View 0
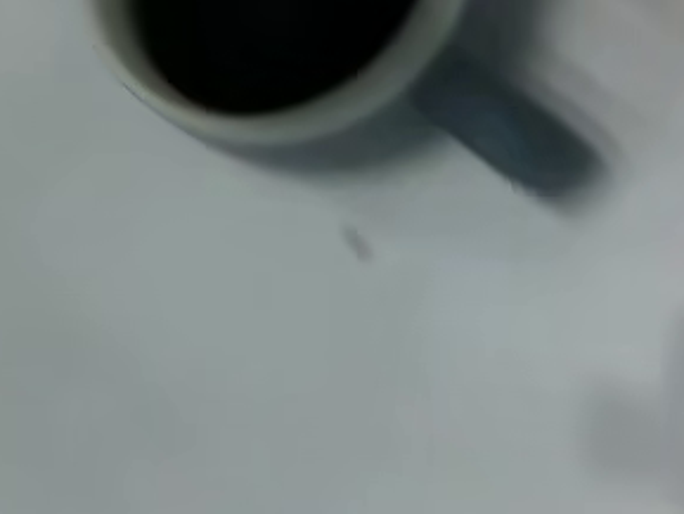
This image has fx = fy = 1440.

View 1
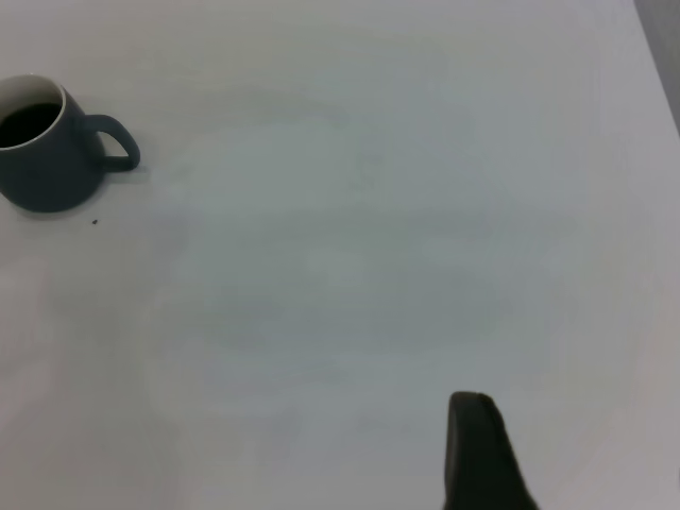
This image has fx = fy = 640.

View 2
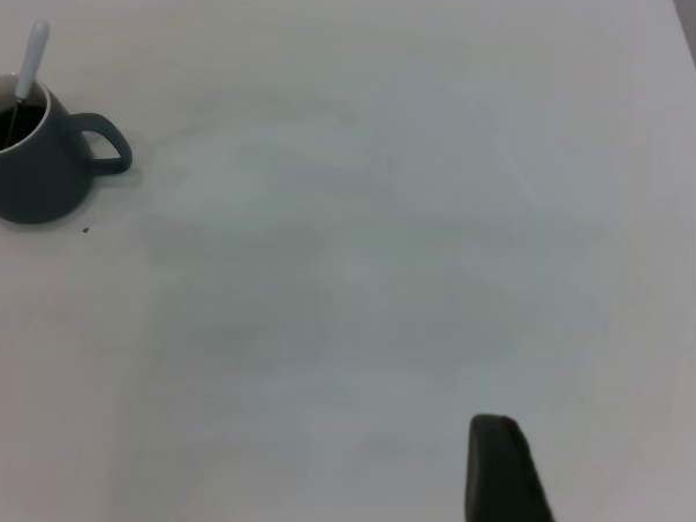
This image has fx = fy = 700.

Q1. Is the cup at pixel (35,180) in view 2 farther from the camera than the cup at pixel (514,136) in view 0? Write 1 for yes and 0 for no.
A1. 1

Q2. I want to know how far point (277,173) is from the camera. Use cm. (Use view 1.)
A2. 58.8 cm

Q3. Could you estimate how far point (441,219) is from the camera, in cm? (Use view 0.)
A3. 38.5 cm

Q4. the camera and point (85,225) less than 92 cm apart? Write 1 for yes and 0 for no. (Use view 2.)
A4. 1

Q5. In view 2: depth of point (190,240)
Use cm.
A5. 56.0 cm

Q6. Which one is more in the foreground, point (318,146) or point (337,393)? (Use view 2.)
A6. Point (337,393)

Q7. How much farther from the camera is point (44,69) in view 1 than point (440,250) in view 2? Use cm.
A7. 9.2 cm

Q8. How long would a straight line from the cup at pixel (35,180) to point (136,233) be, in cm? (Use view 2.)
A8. 8.3 cm

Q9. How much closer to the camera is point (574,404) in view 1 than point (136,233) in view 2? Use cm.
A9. 7.7 cm

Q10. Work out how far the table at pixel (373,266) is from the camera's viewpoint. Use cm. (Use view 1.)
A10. 54.3 cm

